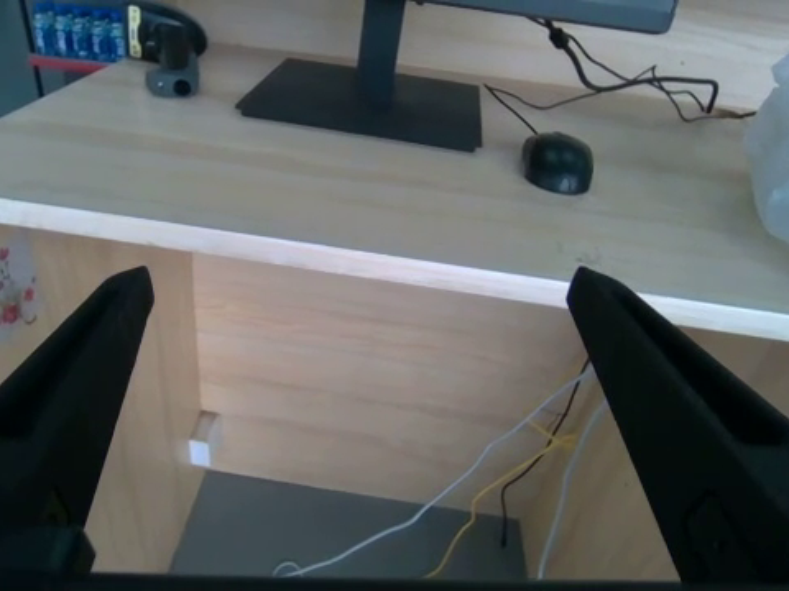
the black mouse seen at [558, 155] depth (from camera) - 42.3 centimeters.
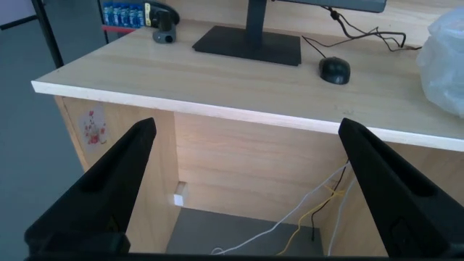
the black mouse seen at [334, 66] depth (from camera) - 42.3 centimeters.
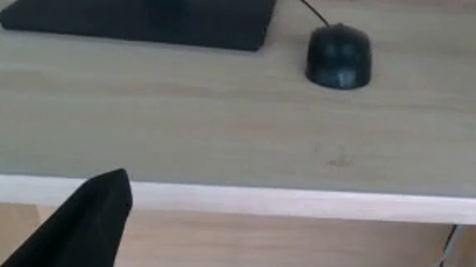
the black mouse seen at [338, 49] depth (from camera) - 40.3 centimeters.
